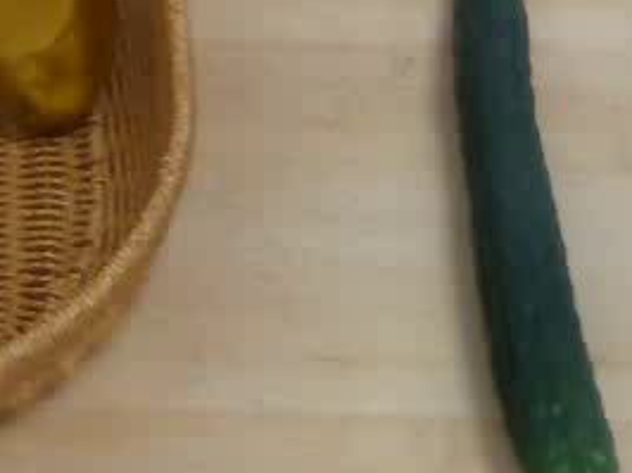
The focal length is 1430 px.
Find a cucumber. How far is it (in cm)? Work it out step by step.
Position in the image: (533, 215)
Opposite edges: (468, 220), (554, 202)
Apparent size = √((554 - 468)² + (220 - 202)²) = 88 px
Actual size ≈ 3.8 cm
Depth = focal length · actual size / apparent size = 1430 · 3.8 / 88 = 61.8 cm
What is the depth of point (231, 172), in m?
0.636
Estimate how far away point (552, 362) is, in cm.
55.5
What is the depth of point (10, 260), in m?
0.607
